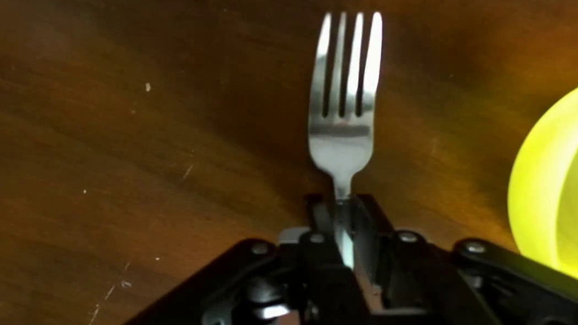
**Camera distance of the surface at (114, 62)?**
Estimated at 167 mm.

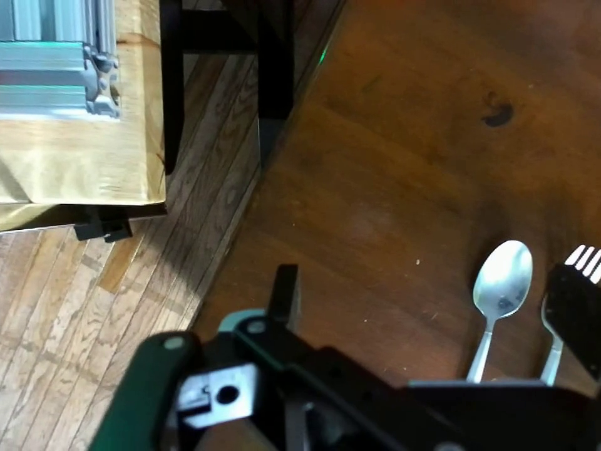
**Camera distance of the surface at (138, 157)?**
Estimated at 305 mm.

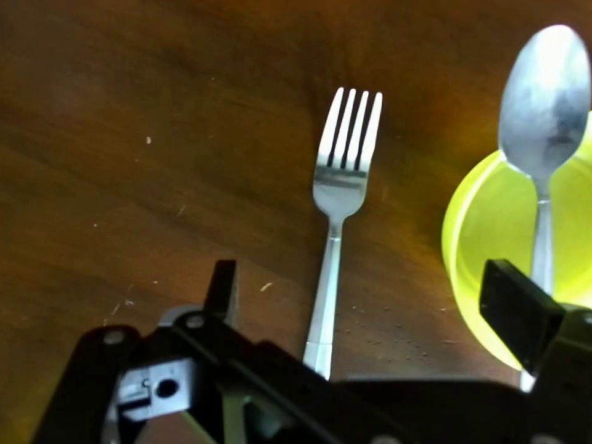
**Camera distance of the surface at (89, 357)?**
Estimated at 97 mm.

